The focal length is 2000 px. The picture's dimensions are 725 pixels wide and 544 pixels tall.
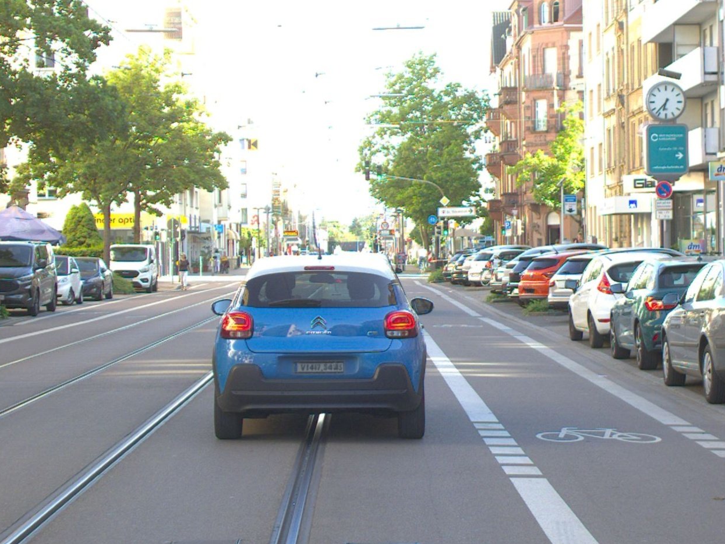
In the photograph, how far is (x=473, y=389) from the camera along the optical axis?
72.1 ft

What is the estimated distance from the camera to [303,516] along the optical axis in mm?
11685

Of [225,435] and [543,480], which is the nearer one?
[543,480]

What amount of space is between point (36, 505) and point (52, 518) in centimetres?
61

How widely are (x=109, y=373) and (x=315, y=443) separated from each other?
10.3 m

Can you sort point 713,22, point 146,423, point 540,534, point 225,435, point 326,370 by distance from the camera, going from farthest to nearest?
point 713,22 > point 146,423 > point 225,435 > point 326,370 > point 540,534

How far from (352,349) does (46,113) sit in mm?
33546

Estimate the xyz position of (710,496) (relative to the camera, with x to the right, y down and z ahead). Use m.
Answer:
(2.23, 1.43, 12.76)

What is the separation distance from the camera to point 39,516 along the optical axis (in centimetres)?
1162

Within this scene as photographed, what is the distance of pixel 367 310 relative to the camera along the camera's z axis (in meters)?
15.2

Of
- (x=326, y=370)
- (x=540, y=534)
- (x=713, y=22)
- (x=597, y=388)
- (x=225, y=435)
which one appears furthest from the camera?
(x=713, y=22)

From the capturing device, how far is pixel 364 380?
1510 centimetres

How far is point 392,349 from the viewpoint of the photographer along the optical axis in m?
15.2

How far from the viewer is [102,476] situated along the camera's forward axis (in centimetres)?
1378

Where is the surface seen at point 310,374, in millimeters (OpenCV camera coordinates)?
(-398, 767, 15101)

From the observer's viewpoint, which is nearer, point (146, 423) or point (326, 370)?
point (326, 370)

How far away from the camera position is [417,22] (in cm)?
6218

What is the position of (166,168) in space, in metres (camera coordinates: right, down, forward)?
(-7.69, -4.03, 78.55)

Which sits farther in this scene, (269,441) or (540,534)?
(269,441)

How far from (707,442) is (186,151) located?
60.5 metres

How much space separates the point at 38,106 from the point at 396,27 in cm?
1714

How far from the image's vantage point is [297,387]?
1508 centimetres

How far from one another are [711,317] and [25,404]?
23.3ft
